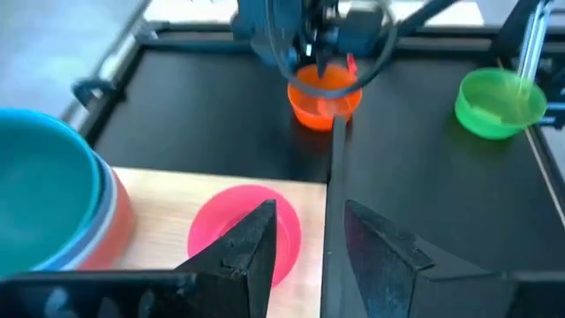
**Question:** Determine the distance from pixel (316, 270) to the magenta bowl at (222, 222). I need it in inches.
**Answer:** 4.6

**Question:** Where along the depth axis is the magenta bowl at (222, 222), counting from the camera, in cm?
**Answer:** 31.9

